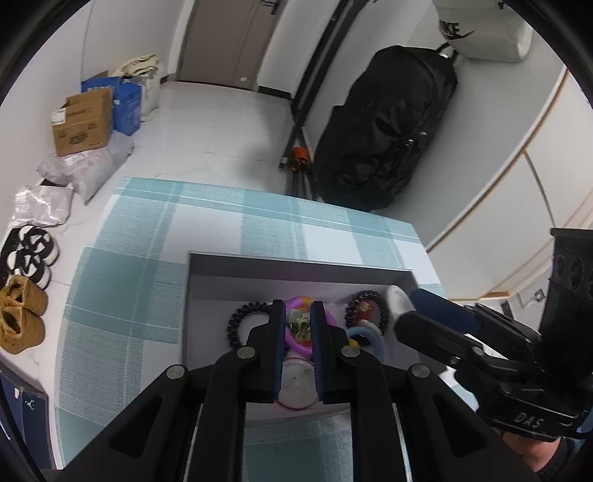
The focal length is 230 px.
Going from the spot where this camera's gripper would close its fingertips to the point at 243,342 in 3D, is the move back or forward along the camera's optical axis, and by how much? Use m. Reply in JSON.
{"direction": "forward", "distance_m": 0.030}

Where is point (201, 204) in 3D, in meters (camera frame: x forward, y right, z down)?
(0.231, -0.103, -0.053)

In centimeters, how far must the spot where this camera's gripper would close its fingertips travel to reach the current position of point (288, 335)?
4.4

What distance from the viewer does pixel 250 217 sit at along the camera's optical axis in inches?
9.67

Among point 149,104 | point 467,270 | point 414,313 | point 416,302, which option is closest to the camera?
point 414,313

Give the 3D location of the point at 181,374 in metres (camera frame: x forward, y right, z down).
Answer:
(0.063, -0.039, 0.041)

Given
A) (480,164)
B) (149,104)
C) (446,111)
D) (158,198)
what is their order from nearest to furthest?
1. (158,198)
2. (480,164)
3. (446,111)
4. (149,104)

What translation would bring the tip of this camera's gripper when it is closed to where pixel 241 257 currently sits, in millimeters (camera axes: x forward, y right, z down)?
(6, -33, -32)

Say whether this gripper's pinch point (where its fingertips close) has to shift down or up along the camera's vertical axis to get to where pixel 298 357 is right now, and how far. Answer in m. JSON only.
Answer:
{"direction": "down", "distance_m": 0.047}

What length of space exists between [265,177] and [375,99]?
0.726 meters

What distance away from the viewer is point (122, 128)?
0.743 metres

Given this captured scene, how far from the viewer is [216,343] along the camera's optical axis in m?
0.154

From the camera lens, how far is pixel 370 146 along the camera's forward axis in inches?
15.69

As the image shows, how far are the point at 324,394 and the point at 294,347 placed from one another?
0.331ft

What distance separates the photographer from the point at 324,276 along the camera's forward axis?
170 millimetres

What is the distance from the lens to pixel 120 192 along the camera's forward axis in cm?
19.5

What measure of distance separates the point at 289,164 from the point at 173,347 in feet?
3.438

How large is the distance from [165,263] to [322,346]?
0.159 m

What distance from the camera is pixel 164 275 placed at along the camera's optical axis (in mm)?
170

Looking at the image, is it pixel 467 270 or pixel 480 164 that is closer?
pixel 480 164

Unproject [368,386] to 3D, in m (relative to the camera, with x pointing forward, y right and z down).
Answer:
(0.060, 0.023, 0.042)

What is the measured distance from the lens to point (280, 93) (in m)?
1.907

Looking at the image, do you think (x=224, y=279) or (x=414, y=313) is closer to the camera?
(x=414, y=313)

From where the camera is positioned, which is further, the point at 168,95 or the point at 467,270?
the point at 168,95

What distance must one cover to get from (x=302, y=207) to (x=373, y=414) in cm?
25.8

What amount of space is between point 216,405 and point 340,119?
1.887ft

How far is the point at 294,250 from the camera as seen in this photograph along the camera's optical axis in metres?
0.240
